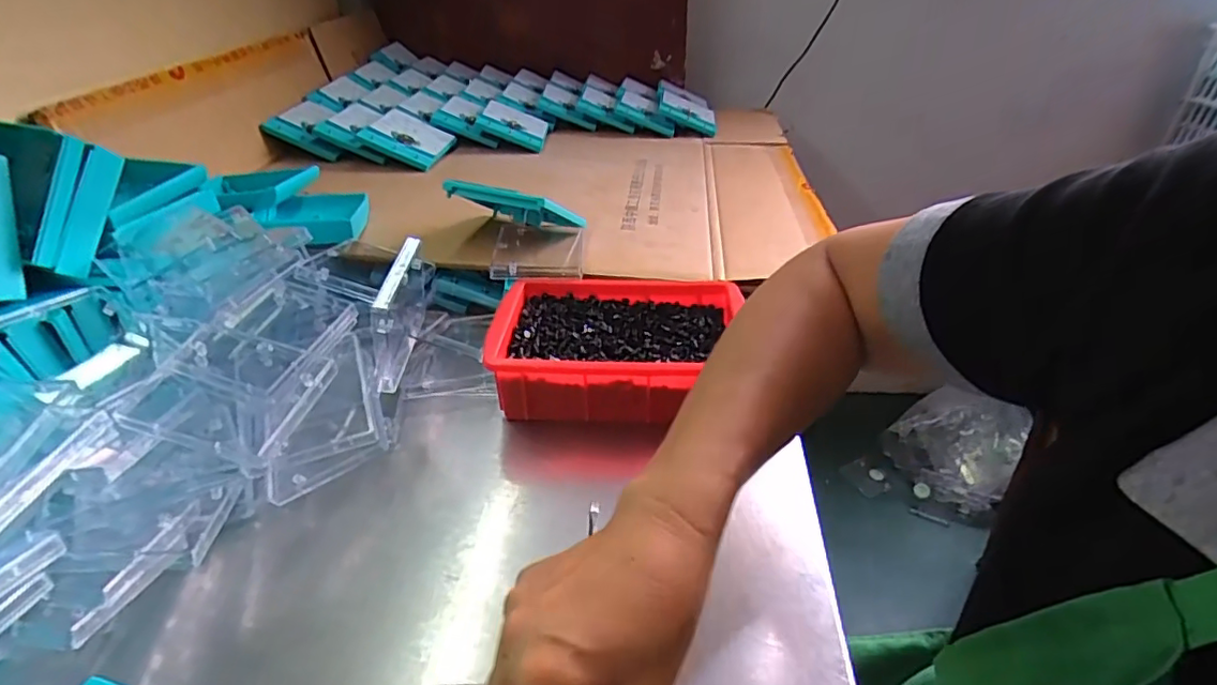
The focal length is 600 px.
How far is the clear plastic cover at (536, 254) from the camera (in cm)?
59.2
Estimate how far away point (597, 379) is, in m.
0.479
